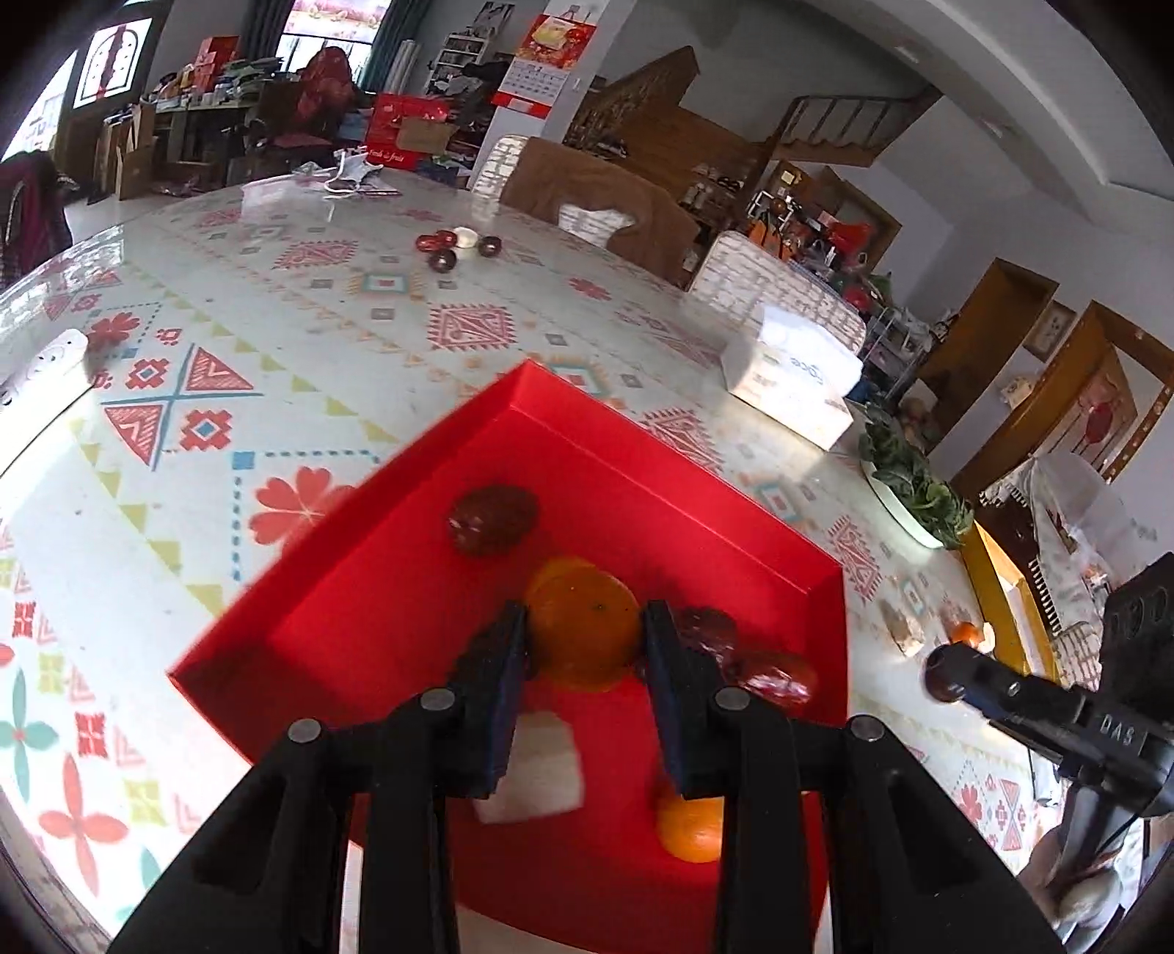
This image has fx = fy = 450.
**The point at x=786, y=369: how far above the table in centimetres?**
About 5.6 cm

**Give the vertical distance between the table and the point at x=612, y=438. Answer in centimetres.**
About 2.1 cm

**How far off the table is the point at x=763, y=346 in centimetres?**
About 5.9 cm

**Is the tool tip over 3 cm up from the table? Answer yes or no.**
Yes

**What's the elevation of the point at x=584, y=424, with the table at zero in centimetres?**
About 2.0 cm

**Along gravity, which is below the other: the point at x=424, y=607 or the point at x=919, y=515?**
The point at x=424, y=607

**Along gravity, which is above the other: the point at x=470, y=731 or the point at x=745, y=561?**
The point at x=470, y=731

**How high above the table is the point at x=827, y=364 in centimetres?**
About 7.8 cm

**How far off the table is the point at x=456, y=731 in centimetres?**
About 7.9 cm

